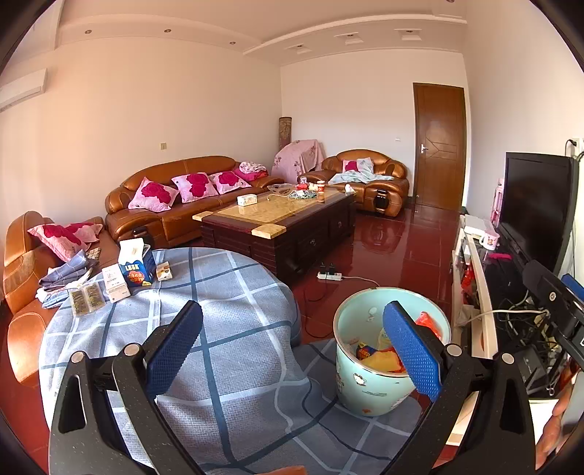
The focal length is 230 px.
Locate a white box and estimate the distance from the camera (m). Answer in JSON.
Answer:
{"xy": [116, 283], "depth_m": 0.389}

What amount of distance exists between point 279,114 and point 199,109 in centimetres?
188.0

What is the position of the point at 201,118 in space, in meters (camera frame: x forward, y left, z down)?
(2.825, 1.367, -1.832)

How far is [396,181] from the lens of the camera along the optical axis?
2680 mm

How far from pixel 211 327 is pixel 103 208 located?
270.0 centimetres

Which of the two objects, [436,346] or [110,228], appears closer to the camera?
[436,346]

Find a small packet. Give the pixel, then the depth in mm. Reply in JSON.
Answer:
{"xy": [164, 272], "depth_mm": 473}

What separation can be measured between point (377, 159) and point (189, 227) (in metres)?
2.746

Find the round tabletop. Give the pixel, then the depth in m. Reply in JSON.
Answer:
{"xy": [226, 351], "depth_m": 0.291}

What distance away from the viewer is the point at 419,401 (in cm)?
63.0

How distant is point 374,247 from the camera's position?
1.968m

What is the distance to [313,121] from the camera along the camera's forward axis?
3898 mm

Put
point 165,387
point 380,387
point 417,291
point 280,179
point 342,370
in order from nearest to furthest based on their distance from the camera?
point 165,387 < point 380,387 < point 342,370 < point 417,291 < point 280,179

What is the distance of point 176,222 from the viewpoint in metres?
1.937

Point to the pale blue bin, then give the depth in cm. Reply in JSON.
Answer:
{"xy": [369, 380], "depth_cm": 27.9}

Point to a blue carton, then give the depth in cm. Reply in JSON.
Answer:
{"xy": [137, 269], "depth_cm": 43.9}

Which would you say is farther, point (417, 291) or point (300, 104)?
point (300, 104)

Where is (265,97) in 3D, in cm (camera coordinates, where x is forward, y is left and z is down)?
(373.4, 53.2, -279.2)

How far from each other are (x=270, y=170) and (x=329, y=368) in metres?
3.929

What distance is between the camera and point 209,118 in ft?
9.659

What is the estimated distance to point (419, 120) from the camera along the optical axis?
288.2 cm

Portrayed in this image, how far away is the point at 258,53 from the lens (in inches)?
120.93
